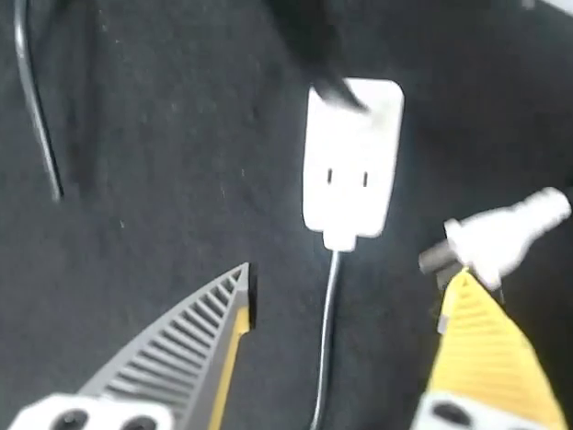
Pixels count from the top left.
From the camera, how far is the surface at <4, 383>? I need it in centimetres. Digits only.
19.0
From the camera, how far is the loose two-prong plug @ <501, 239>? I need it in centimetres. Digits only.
14.5
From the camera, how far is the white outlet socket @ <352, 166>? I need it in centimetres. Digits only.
14.6
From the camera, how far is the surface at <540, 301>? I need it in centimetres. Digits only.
16.0
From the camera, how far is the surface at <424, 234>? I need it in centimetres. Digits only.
16.0
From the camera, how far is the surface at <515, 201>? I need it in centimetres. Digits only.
15.5
